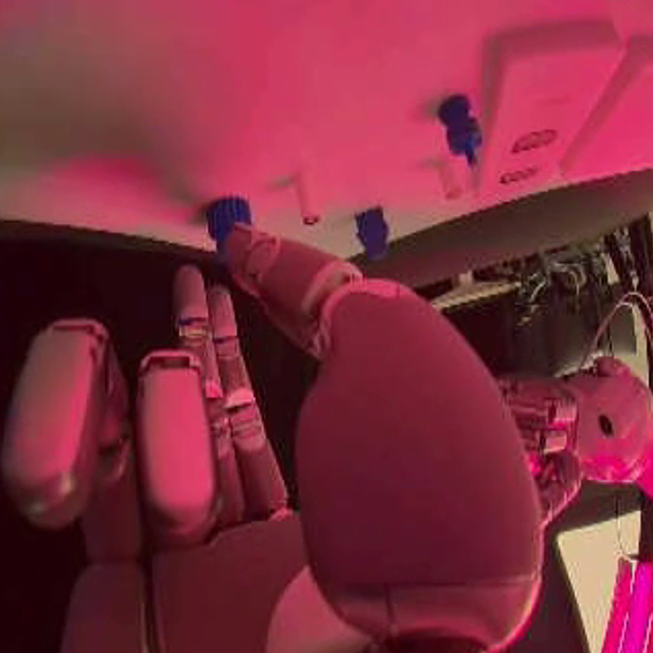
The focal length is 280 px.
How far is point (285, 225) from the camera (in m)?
0.166
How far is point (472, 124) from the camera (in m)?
0.080
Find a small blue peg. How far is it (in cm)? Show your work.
Location: (225, 217)
Edges: (211, 233), (244, 200)
Apparent span = √((244 - 211)² + (233 - 200)²) = 47 px
Actual span ≈ 2.0 cm
Distance = focal length · actual span / apparent span = 280 · 2.0 / 47 = 11.9 cm
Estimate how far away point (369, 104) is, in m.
0.081
